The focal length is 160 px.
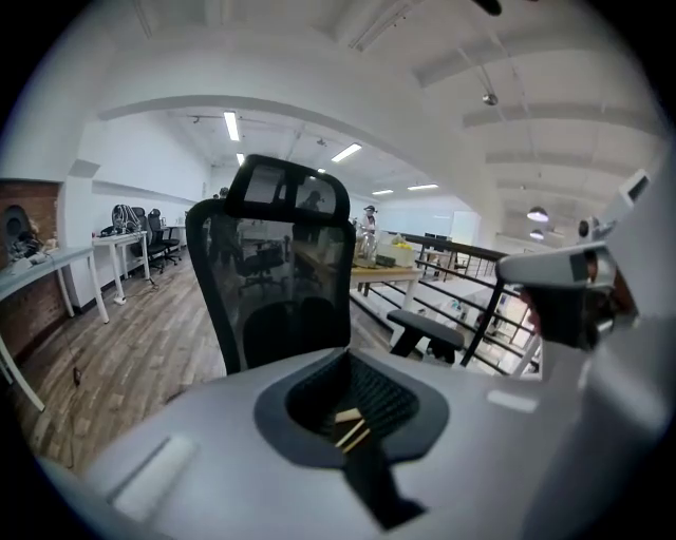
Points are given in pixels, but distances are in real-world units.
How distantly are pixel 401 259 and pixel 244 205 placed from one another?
1.061 meters

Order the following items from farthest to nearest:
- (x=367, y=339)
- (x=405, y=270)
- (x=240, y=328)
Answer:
(x=367, y=339)
(x=405, y=270)
(x=240, y=328)

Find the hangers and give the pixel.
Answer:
(351,427)

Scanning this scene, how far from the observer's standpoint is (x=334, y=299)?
0.561 metres

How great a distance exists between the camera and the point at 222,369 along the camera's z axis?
0.822m

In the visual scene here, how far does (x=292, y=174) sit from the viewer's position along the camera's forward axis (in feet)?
1.303

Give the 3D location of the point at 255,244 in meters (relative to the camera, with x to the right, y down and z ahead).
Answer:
(-0.233, -0.066, 0.378)

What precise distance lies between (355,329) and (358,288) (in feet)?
2.676

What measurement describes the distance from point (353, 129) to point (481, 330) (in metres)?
2.343

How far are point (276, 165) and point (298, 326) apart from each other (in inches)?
18.71

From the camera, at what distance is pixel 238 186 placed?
0.950ft

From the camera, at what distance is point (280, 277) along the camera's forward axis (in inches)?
17.00

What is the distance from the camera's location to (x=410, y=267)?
3.967 ft

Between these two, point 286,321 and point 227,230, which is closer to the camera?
point 227,230

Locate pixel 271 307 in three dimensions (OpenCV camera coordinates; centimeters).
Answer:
(-20.4, 10.6, 41.5)

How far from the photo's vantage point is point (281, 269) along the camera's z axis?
0.433m

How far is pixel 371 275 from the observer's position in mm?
913

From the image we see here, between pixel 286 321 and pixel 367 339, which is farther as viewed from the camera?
pixel 367 339
